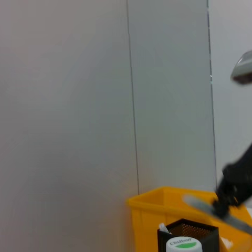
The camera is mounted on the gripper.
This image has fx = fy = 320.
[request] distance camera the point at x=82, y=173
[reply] around 58.3 cm
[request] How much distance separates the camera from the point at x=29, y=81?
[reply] around 49.9 cm
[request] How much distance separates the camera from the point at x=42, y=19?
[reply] around 52.2 cm
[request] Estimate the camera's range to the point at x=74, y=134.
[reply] around 56.9 cm
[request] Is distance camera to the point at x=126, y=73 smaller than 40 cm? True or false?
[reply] false
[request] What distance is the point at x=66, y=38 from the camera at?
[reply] around 56.0 cm
